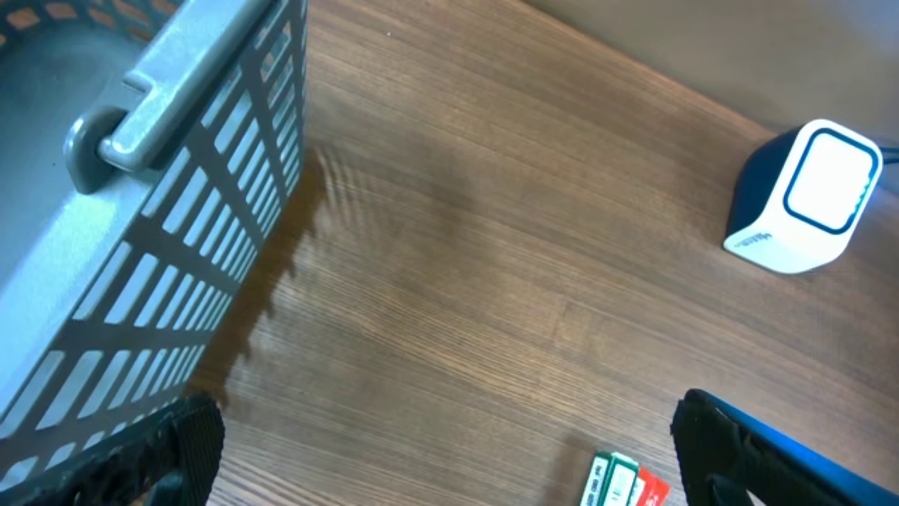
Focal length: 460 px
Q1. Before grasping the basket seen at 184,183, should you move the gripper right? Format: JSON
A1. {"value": false}

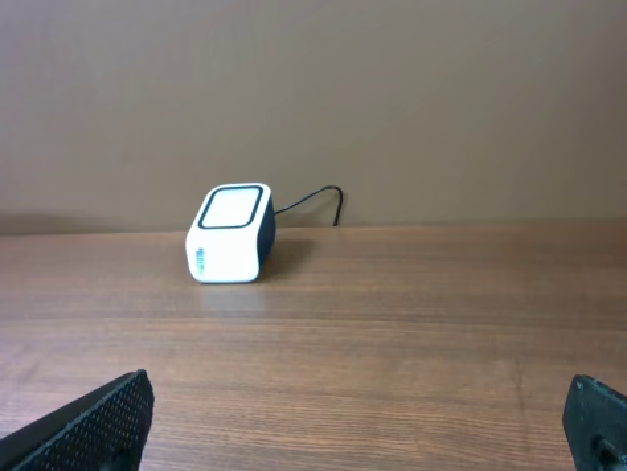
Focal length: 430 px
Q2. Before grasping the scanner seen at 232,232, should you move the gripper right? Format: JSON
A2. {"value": false}

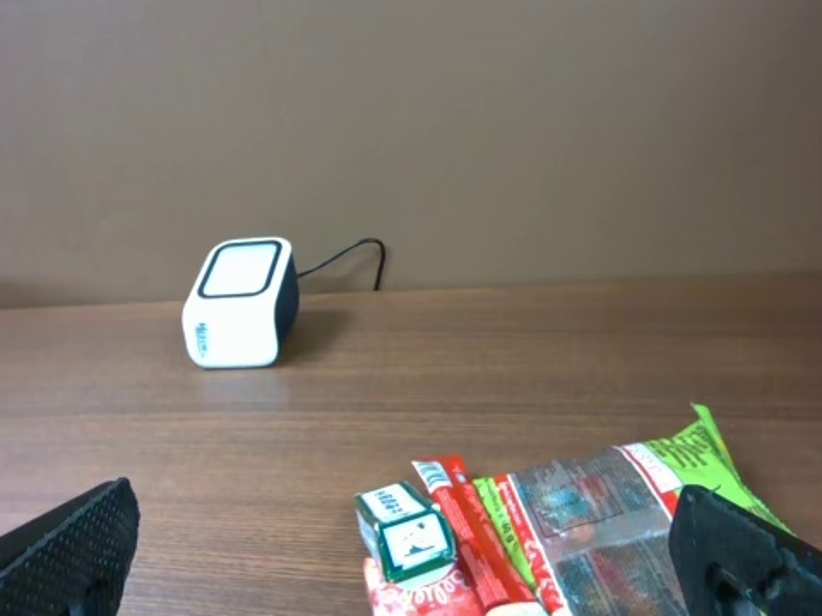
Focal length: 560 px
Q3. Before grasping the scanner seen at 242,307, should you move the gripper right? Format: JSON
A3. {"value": false}

